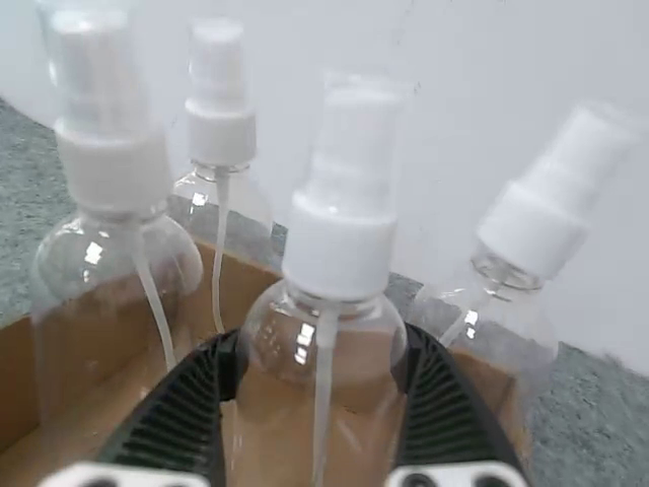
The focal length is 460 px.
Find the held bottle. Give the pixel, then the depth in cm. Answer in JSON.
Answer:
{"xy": [325, 336], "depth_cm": 9.5}

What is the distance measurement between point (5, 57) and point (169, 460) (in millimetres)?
550

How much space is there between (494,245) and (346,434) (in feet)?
0.202

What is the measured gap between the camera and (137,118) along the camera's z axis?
10.0 cm

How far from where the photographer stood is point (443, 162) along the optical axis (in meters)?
0.313

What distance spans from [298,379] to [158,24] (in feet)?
1.217

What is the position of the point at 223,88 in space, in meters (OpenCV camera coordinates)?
(-0.034, -0.047, 0.140)

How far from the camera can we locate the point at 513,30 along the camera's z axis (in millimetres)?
271

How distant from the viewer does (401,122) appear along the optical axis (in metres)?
0.316

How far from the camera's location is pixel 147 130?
104mm

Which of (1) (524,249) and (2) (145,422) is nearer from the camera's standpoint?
(2) (145,422)

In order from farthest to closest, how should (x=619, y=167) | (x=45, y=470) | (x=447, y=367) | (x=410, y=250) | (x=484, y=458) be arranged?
(x=410, y=250)
(x=619, y=167)
(x=45, y=470)
(x=447, y=367)
(x=484, y=458)

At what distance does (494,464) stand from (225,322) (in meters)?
0.152

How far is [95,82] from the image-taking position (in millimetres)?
90

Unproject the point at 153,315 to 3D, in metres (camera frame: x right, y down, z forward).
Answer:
(-0.049, 0.019, 0.125)

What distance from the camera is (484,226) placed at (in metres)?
0.127

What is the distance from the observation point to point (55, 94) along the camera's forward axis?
454mm

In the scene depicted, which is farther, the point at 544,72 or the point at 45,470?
the point at 544,72
